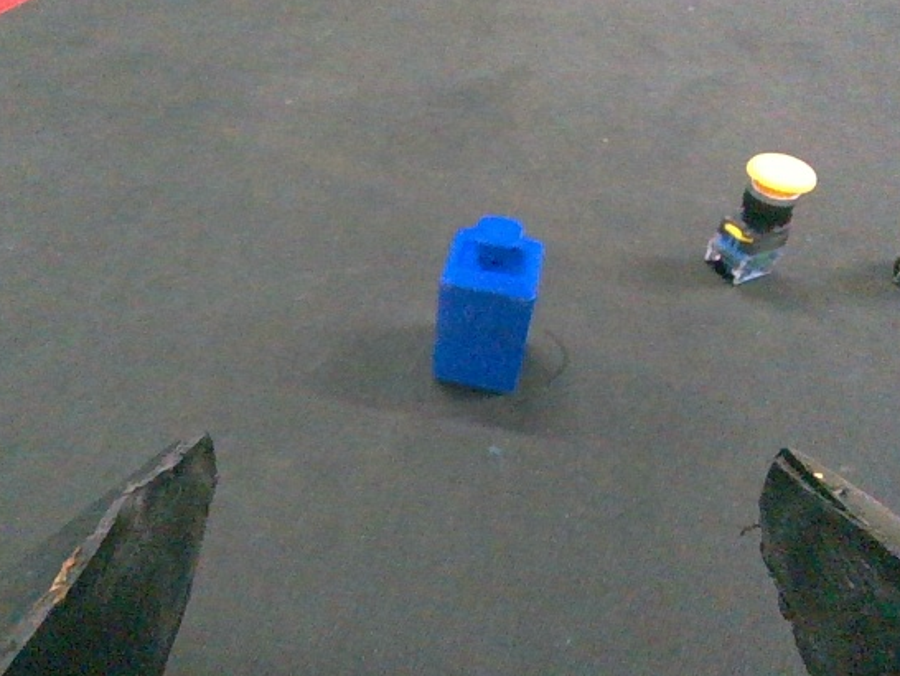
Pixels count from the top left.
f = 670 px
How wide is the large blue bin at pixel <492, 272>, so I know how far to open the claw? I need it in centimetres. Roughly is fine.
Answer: 5
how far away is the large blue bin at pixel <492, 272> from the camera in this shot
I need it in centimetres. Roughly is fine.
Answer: 32
